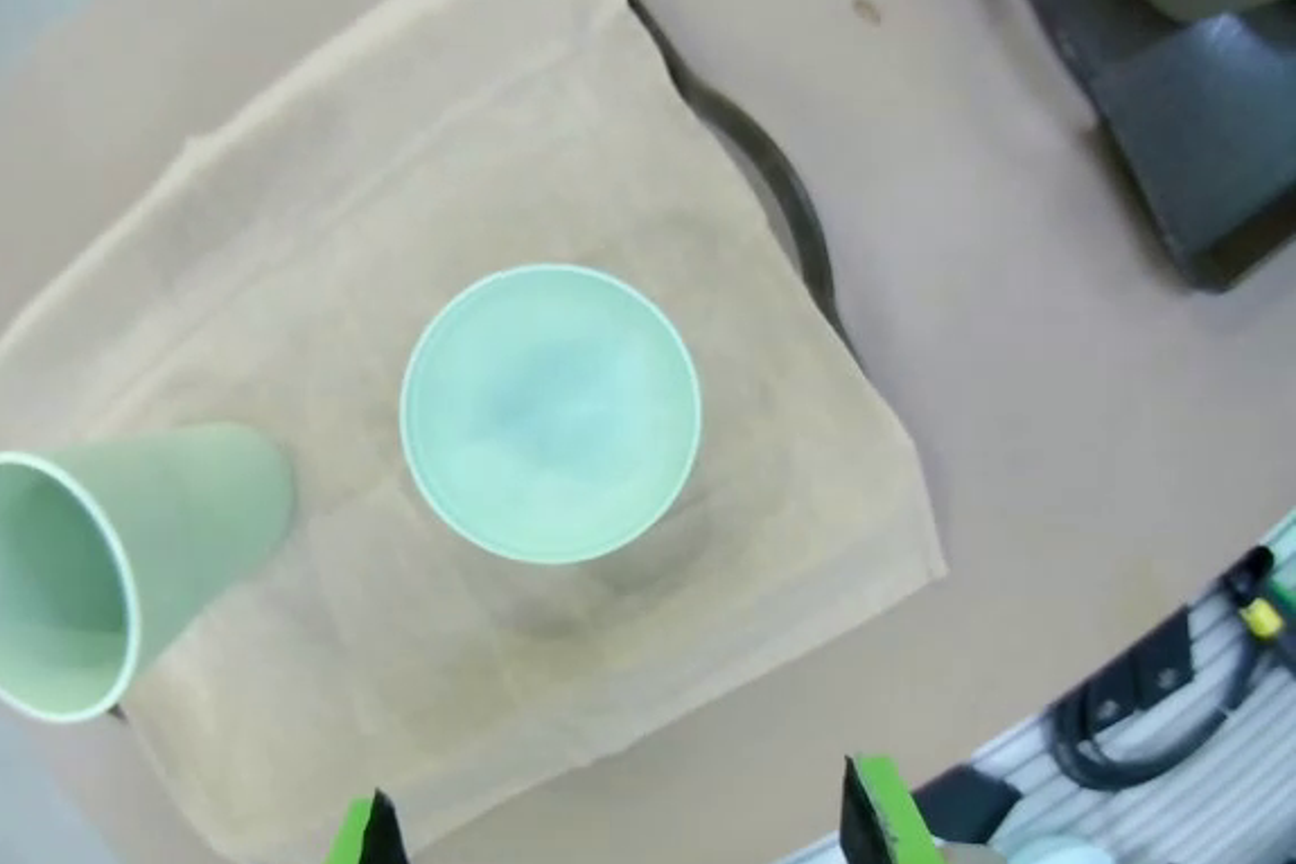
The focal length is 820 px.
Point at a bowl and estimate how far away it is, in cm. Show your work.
Pixel: (549, 411)
Opposite edges: (400, 415), (701, 415)
Size in the image = 701 - 400 = 301 px
Real size ≈ 11.4 cm
Distance from the camera = focal length · real size / size in the image = 820 · 11.4 / 301 = 31.1 cm
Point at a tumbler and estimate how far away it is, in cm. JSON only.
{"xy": [89, 567], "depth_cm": 29.7}
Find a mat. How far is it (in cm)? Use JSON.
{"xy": [393, 195], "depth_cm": 33.7}
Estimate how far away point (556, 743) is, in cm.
39.6
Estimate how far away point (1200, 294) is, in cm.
33.4
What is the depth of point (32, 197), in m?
0.346
